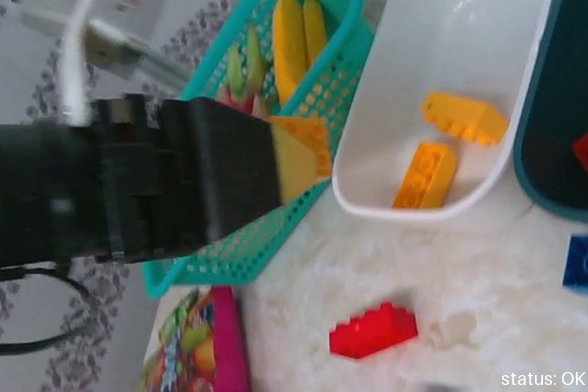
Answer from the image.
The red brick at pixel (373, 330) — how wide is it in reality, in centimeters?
3.2 cm.

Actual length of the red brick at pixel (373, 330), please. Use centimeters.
7.1 cm.

